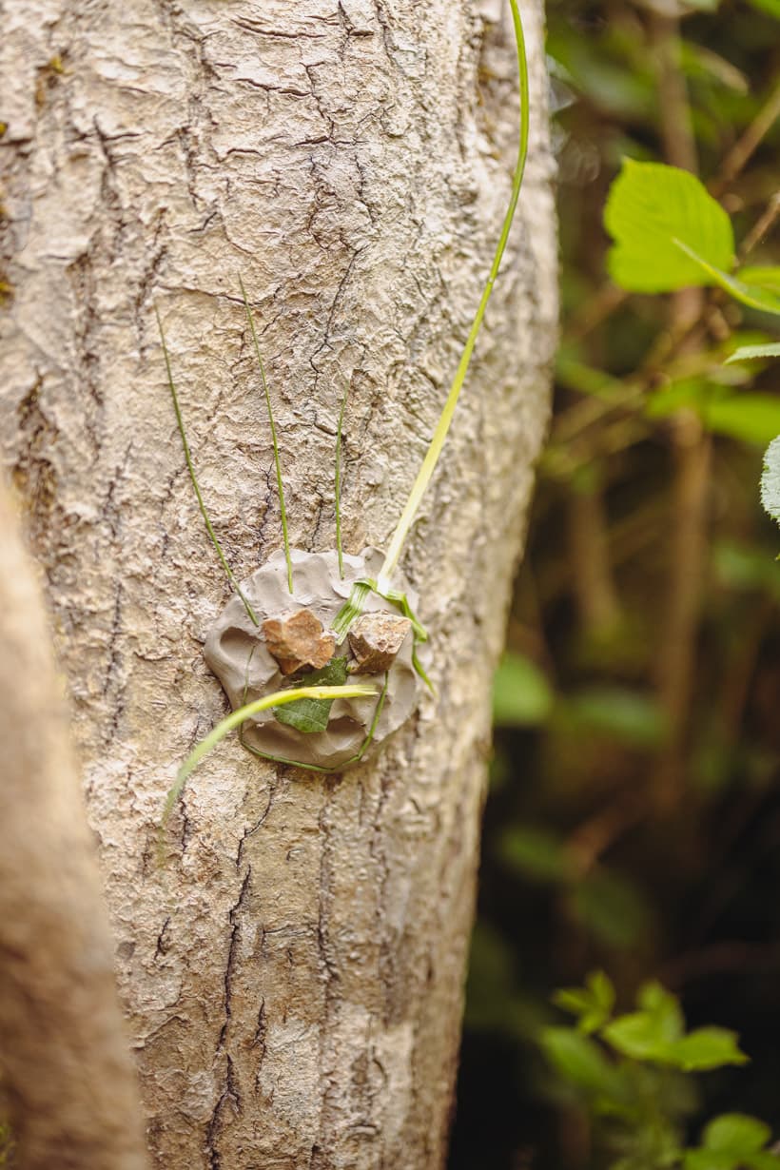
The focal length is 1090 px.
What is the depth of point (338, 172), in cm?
40.4
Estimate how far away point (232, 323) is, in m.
0.401
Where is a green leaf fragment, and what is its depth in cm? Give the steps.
Location: (663, 229)
Opposite edges: (621, 171), (704, 283)
Span in the image = √((704 - 621)² + (283 - 171)²) = 139 px
True span ≈ 6.4 cm
Depth = focal length × true span / span in the image = 1090 × 6.4 / 139 = 50.2 cm
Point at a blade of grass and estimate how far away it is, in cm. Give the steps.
Location: (194, 477)
Opposite edges: (154, 305), (255, 624)
Span in the image = √((255 - 154)² + (624 - 305)²) = 335 px
True span ≈ 12.1 cm
Depth = focal length × true span / span in the image = 1090 × 12.1 / 335 = 39.4 cm
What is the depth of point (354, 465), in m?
0.421
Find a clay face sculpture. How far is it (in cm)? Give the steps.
Location: (309, 650)
Opposite edges: (262, 565), (370, 754)
Span in the image = √((370 - 262)² + (754 - 565)²) = 218 px
True span ≈ 7.9 cm
Depth = focal length × true span / span in the image = 1090 × 7.9 / 218 = 39.5 cm
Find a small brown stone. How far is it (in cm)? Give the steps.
Location: (299, 641)
Opposite edges: (262, 627), (332, 654)
Span in the image = √((332 - 262)² + (654 - 627)²) = 75 px
True span ≈ 2.6 cm
Depth = focal length × true span / span in the image = 1090 × 2.6 / 75 = 37.8 cm
